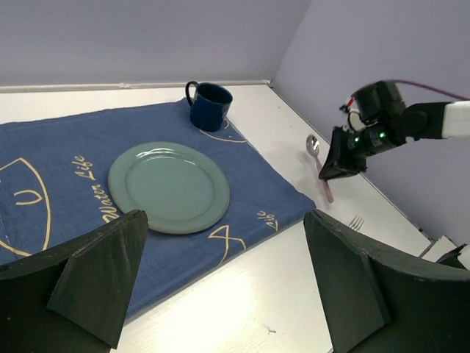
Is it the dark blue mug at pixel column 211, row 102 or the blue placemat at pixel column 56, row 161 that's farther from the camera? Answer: the dark blue mug
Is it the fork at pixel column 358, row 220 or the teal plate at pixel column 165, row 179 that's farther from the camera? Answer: the fork
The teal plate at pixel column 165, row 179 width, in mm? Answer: roughly 219 millimeters
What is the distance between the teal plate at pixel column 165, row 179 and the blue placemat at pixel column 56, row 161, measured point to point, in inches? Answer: roughly 7.3 inches
